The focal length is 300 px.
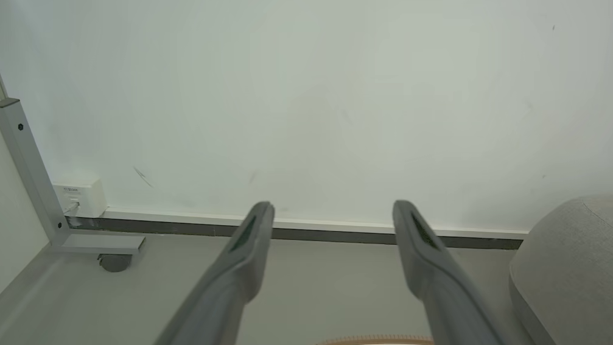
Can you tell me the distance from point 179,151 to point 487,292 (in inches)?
32.79

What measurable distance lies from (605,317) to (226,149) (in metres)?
0.77

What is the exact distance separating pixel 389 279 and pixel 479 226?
32.4cm

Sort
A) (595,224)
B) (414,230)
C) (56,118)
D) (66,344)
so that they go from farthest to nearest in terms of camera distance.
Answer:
(56,118)
(66,344)
(595,224)
(414,230)

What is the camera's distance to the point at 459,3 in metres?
0.56

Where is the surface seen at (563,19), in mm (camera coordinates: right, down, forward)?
(525, -315, 563)

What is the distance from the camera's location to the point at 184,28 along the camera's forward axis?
1.935 feet

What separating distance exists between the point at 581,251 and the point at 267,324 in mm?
602

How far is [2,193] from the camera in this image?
21.02 inches

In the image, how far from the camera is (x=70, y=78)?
636 mm

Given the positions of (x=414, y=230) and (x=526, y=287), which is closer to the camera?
(x=414, y=230)

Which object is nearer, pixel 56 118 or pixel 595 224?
pixel 595 224

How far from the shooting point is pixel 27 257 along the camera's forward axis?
1.929 ft

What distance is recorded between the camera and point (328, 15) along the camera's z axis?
576mm

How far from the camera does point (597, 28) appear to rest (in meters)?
0.57

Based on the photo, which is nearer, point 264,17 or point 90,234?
point 264,17

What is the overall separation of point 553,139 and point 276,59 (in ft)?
2.27

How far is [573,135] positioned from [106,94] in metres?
1.09

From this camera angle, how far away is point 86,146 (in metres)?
0.71

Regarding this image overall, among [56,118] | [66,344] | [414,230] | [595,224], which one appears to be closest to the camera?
[414,230]

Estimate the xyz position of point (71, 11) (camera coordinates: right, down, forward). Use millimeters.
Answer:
(-443, -304, 578)

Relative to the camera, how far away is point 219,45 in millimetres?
604

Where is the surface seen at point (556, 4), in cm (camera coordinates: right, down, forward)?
(49.9, -33.8, 55.2)
